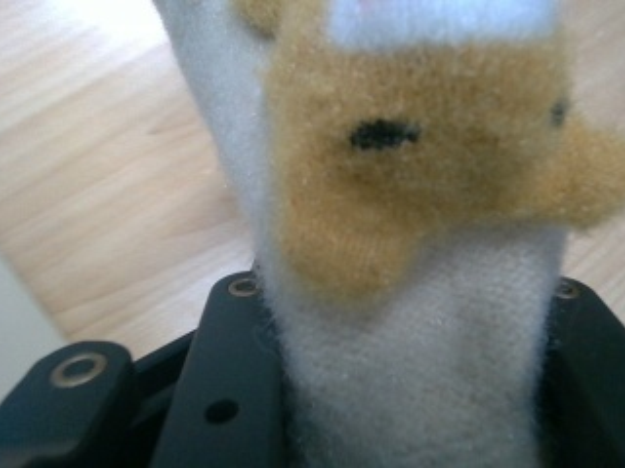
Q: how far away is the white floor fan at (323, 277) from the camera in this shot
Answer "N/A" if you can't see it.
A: N/A
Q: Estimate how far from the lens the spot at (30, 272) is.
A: 20.8 centimetres
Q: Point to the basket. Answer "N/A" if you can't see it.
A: N/A
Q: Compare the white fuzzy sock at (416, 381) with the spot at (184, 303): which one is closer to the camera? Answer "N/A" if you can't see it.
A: the white fuzzy sock at (416, 381)
